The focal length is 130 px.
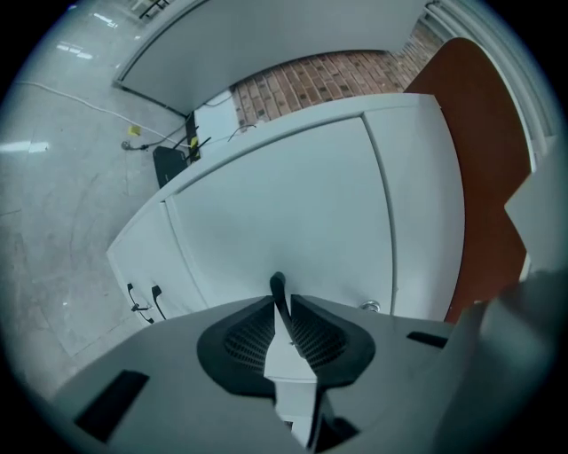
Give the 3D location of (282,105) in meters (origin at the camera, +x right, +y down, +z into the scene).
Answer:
(-0.007, -0.667, 0.586)

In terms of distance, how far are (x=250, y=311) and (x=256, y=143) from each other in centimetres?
12.5

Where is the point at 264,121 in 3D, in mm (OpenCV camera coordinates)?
(-110, -581, 621)

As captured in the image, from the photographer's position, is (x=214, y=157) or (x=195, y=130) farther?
(x=195, y=130)

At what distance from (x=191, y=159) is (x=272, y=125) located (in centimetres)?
80.2

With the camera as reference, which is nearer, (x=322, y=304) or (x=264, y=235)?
(x=322, y=304)

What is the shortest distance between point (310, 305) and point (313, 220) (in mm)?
61

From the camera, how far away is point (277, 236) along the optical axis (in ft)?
0.35

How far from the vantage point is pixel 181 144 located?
23.06 inches

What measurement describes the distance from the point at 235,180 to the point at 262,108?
2.678 ft

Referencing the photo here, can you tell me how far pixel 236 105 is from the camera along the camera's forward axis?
2.067ft

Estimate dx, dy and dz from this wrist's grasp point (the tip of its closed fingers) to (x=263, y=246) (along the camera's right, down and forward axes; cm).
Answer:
(-2.6, -3.7, 0.1)

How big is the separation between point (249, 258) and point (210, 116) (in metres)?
0.99

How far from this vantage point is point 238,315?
6.9 centimetres

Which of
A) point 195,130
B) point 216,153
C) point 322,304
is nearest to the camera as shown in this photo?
point 322,304

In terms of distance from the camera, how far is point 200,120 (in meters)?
0.64

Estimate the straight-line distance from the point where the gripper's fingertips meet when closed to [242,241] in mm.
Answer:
60

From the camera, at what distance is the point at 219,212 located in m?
0.11

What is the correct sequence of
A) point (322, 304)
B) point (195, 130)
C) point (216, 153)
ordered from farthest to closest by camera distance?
point (195, 130) → point (216, 153) → point (322, 304)

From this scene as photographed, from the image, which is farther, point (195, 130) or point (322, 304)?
point (195, 130)

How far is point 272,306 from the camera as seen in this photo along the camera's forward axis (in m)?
0.10

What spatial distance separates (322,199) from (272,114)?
0.79 meters

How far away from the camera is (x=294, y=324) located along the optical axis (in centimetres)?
9.7

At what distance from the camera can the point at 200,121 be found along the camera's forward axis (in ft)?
2.11

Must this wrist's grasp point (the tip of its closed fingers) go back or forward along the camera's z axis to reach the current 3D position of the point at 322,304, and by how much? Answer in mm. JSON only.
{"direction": "back", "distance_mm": 27}

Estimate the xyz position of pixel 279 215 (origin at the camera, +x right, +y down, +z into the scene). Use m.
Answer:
(-0.004, -0.009, 0.104)
